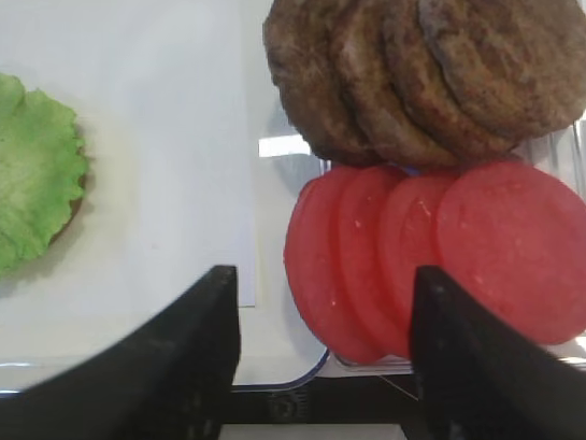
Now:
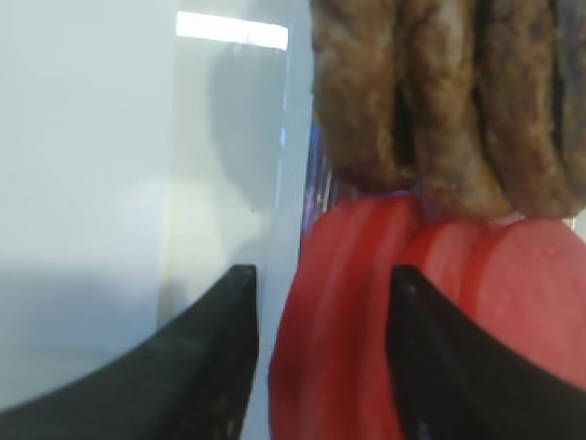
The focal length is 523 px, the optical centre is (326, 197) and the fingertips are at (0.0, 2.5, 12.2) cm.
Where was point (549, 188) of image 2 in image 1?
[461, 131]
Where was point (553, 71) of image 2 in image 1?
[431, 59]
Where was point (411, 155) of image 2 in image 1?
[363, 134]
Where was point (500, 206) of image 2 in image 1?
[439, 153]
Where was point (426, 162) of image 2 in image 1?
[371, 135]
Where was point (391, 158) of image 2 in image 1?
[353, 139]
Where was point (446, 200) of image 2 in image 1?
[394, 156]
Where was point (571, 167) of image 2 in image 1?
[471, 113]
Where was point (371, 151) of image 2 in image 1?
[324, 131]
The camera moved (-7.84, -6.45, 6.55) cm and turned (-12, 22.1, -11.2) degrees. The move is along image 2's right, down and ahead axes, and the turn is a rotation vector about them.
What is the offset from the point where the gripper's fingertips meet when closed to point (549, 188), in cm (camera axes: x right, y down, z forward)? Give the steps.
Match in image 1: (461, 131)
Lens distortion: small
Corrected for the turn = (461, 131) rotated by (12, -22.1, 11.2) degrees = (279, 27)
Shift in x = 279 - 549 = -270 px
Pixels from centre = 279 - 326 = -47 px
Depth = (focal length * move right - pixels from centre * move ahead) / shift = (523 * (-7.84) - (-47) * 6.55) / (-270) = (-4100.32 - (-307.85)) / (-270) = -3792.47 / (-270) = 14.0 cm
Right of the camera = (x - centre x) * depth / focal length = (549 - 326) * 14.0 / 523 = 6.0 cm
Down from the camera = (y - centre y) * depth / focal length = (188 - 197) * 14.0 / 523 = -0.2 cm
From the fingertips = (right, down, depth) - fingertips = (6.0, -0.2, 14.0) - (0.0, 2.5, 12.2) = (6.0, -2.7, 1.8) cm
Would the fingertips close on that exact spot? no
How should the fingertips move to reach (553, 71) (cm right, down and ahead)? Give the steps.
Match in image 1: (431, 59)
Lens distortion: small
Corrected for the turn = (431, 59) rotated by (12, -22.1, 11.2) degrees = (266, -60)
Shift in x = 266 - 553 = -287 px
Pixels from centre = 266 - 326 = -60 px
Depth = (focal length * move right - pixels from centre * move ahead) / shift = (523 * (-7.84) - (-60) * 6.55) / (-287) = (-4100.32 - (-393)) / (-287) = -3707.32 / (-287) = 12.9 cm
Right of the camera = (x - centre x) * depth / focal length = (553 - 326) * 12.9 / 523 = 5.6 cm
Down from the camera = (y - centre y) * depth / focal length = (71 - 197) * 12.9 / 523 = -3.1 cm
From the fingertips = (right, down, depth) - fingertips = (5.6, -3.1, 12.9) - (0.0, 2.5, 12.2) = (5.6, -5.6, 0.7) cm
Would the fingertips close on that exact spot? no
